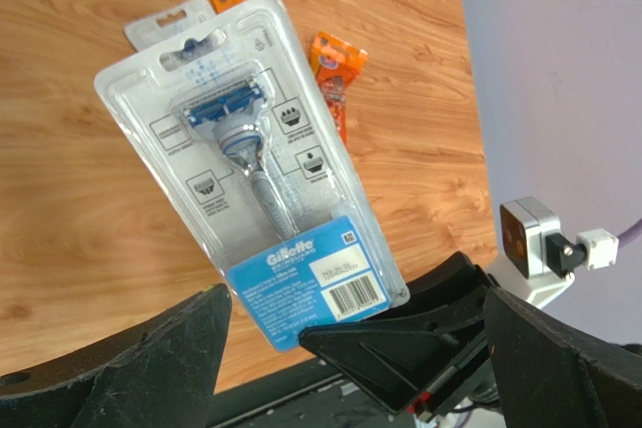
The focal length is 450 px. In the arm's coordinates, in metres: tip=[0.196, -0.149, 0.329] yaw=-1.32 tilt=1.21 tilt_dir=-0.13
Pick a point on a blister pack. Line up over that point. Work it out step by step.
Blister pack: at (213, 99)
Spot straight below the gripper: (93, 309)
Offset right in the image ≈ -0.016 m (as if seen from straight overhead; perspective puts the point's pixel right of the landing spot)
Offset up in the image ≈ 0.097 m
Image right, in the arm's axes = (cos(yaw), sin(yaw)) = (cos(-1.32), sin(-1.32)) = (0.248, -0.969)
Image up, in the arm's axes = (-sin(yaw), cos(yaw)) = (0.969, 0.248)
Move = offset right · image right + offset up · image up = -0.016 · (0.248, -0.969) + 0.097 · (0.969, 0.248) = (0.090, 0.040) m
Target = tip + move = (0.196, -0.149) + (0.090, 0.040) = (0.286, -0.109) m
Distance to move = √(0.090² + 0.040²) = 0.098 m
Lined up to begin with (within 0.02 m)? 0.098 ≥ 0.02, so no
